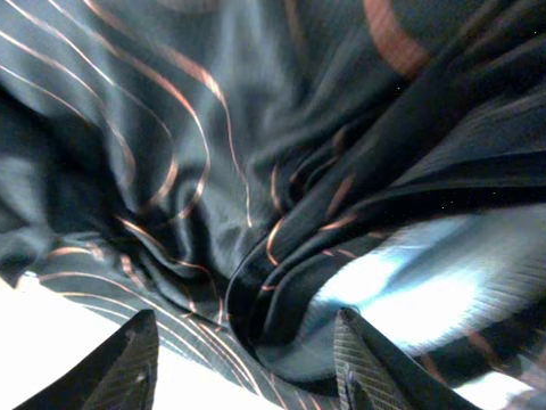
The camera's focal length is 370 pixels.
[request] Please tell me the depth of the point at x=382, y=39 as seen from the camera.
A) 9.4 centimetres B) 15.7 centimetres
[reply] A) 9.4 centimetres
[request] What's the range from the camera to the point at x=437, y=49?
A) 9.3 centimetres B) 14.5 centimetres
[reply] A) 9.3 centimetres
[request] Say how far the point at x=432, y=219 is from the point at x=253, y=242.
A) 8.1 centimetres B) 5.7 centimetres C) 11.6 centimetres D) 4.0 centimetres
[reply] B) 5.7 centimetres
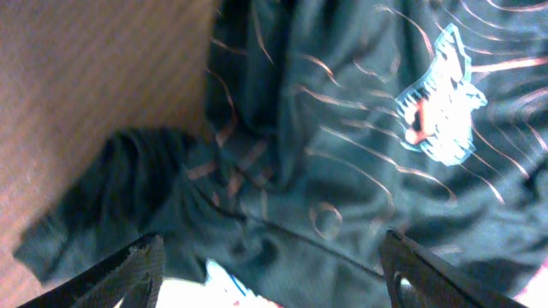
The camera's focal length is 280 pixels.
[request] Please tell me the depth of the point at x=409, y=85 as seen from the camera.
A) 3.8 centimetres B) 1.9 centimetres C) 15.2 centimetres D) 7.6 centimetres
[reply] C) 15.2 centimetres
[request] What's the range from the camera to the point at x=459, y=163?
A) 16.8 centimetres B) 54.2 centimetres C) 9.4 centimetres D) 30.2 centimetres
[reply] A) 16.8 centimetres
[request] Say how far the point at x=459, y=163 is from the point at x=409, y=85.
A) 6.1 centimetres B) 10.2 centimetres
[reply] A) 6.1 centimetres
